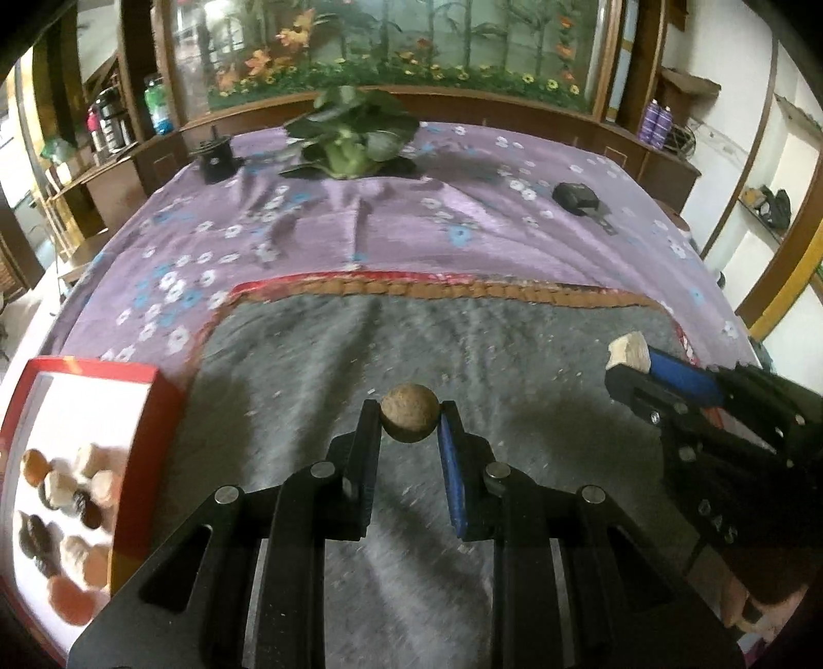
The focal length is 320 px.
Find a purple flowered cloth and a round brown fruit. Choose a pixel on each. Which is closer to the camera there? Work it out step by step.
Purple flowered cloth: at (309, 237), depth ≈ 27.5 cm
Round brown fruit: at (410, 420), depth ≈ 10.5 cm
Compare the depths: 10.5 < 27.5
Closer: round brown fruit
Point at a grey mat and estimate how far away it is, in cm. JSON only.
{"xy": [515, 361], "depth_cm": 19.3}
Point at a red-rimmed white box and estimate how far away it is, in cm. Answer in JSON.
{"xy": [154, 411], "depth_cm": 13.7}
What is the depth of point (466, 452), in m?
0.089
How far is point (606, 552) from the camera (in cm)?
4.6
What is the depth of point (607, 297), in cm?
22.2
